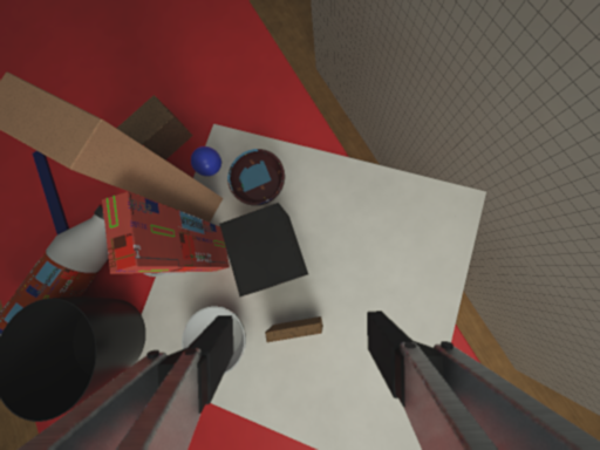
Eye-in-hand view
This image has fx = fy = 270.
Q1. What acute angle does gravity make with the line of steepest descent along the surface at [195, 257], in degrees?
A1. 0

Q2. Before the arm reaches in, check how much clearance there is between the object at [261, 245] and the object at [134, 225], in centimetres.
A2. 2.8

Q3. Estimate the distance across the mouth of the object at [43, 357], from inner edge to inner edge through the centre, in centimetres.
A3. 12.5

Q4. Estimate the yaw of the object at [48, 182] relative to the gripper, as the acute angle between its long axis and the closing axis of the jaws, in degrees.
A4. 65

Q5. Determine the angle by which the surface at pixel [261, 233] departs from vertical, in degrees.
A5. 90

